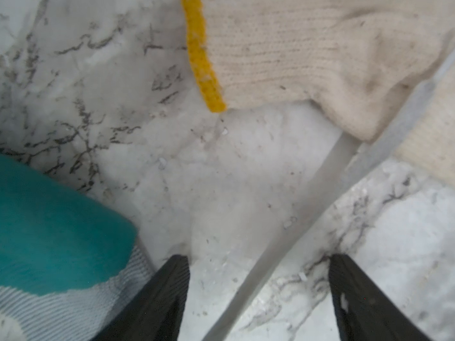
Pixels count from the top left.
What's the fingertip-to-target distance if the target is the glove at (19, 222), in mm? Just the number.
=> 88
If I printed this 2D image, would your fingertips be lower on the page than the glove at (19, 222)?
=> yes
